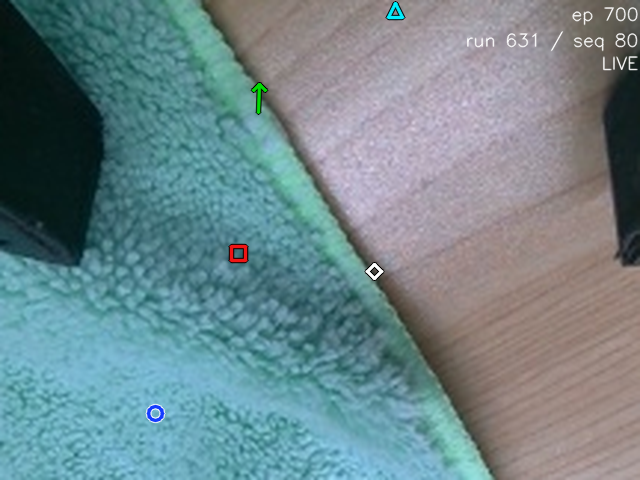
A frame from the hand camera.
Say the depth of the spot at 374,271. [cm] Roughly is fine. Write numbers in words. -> Eleven centimetres
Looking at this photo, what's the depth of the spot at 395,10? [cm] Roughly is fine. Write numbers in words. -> Nine centimetres
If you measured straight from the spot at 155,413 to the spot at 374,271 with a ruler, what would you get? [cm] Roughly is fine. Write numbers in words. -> Five centimetres
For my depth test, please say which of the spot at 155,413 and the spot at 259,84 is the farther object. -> The spot at 155,413
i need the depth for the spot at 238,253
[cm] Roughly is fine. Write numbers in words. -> Ten centimetres
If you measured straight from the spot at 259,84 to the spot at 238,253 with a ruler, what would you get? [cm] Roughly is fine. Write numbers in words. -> Three centimetres
